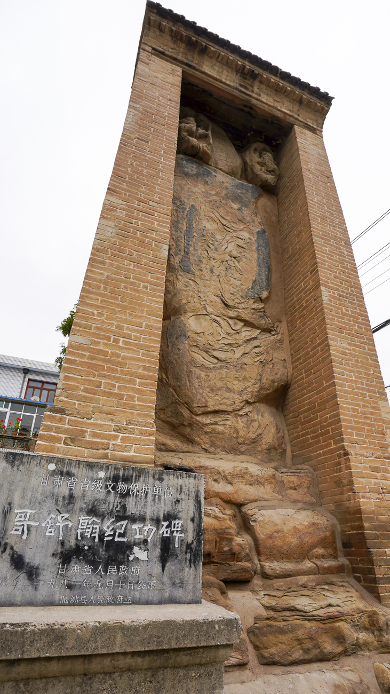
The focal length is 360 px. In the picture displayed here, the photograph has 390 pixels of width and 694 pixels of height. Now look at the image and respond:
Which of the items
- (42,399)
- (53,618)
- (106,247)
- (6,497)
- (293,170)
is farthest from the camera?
(42,399)

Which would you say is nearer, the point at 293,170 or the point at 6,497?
the point at 6,497

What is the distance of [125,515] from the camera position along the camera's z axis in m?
1.94

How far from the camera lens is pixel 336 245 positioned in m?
4.95

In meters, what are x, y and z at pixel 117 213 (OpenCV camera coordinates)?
(-0.81, -1.38, 3.70)

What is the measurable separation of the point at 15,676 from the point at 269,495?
2648mm

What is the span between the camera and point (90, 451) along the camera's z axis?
2.62 meters

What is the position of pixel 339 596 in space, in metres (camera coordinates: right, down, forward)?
(1.21, 2.07, 2.98)

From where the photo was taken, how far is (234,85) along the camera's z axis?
5.68 meters

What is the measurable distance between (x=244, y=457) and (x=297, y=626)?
5.06 feet

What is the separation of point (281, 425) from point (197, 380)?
4.28 ft

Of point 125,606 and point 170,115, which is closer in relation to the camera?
point 125,606

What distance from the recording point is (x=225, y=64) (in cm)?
567

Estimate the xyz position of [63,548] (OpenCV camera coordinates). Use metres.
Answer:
(-0.66, 1.00, 1.78)

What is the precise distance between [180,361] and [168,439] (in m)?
0.85

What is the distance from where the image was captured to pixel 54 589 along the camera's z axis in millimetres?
1702

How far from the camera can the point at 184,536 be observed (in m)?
2.01

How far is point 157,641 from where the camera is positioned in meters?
1.54

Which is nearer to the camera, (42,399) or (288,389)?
(288,389)

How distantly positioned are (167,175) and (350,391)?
323 cm

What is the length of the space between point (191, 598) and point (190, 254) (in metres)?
3.72

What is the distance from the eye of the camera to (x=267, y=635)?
2.65 metres

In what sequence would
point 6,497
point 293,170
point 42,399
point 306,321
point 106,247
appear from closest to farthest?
point 6,497, point 106,247, point 306,321, point 293,170, point 42,399
